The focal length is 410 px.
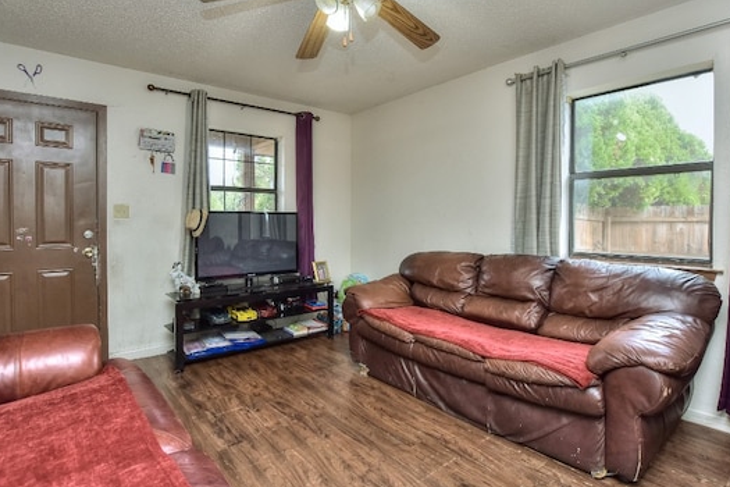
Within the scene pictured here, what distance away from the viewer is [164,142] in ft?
12.1

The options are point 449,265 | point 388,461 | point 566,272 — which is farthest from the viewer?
point 449,265

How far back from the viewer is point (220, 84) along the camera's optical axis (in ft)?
12.9

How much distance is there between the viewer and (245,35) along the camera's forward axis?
2.85 meters

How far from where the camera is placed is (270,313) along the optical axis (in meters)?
3.86

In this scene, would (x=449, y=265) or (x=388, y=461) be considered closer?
(x=388, y=461)

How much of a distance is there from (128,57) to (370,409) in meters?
3.24

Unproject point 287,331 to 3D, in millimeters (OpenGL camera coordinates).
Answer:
(-752, -857, -4030)

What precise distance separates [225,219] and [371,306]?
5.27 feet

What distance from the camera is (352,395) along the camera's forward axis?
2799 millimetres

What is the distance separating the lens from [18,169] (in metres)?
3.16

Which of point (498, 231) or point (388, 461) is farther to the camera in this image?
point (498, 231)

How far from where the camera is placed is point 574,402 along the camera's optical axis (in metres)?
1.90

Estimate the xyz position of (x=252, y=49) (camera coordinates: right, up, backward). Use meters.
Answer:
(-0.84, 1.46, -3.08)

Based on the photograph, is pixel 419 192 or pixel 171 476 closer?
pixel 171 476

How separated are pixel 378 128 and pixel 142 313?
9.76 feet

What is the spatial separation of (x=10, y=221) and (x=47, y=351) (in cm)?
208

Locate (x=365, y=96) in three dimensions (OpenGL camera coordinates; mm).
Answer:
(5, 1524, -4213)

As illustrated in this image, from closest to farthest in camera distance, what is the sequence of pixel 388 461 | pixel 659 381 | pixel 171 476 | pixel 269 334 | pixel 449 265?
pixel 171 476 < pixel 659 381 < pixel 388 461 < pixel 449 265 < pixel 269 334

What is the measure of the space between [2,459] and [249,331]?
2761mm

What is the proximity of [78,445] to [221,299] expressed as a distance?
2.23 m

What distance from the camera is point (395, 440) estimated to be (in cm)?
224

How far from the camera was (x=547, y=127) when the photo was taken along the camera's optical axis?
293cm
